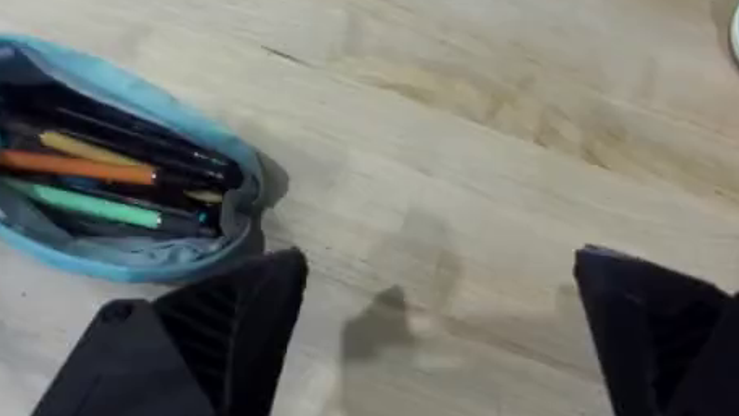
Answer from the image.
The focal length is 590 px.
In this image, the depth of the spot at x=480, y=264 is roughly 0.381m.
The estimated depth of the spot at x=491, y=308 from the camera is 0.375m.
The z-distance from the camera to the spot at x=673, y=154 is 0.385m.
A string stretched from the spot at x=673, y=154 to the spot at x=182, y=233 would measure 0.321m.
